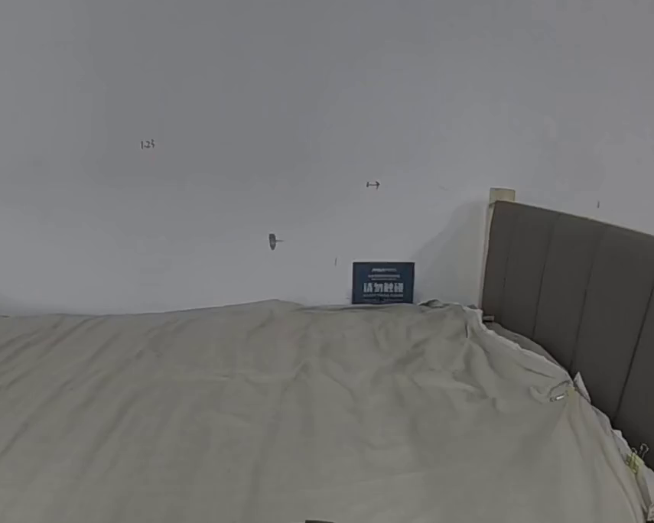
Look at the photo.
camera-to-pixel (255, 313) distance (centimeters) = 111
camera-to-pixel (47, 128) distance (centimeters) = 108
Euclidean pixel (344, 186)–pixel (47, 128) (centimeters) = 89
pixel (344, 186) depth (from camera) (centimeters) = 118
